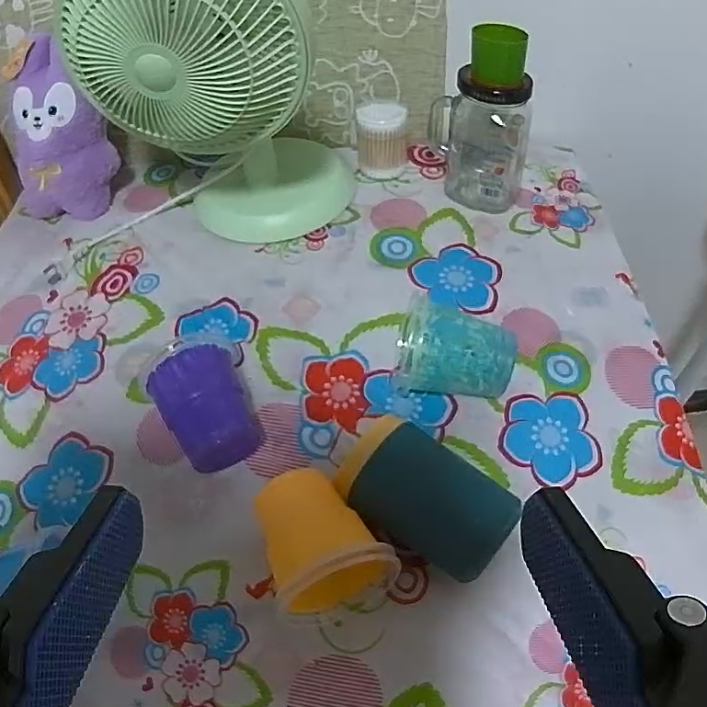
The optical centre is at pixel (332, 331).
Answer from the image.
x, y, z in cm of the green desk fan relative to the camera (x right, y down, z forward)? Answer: (-10.1, -20.7, 36.0)
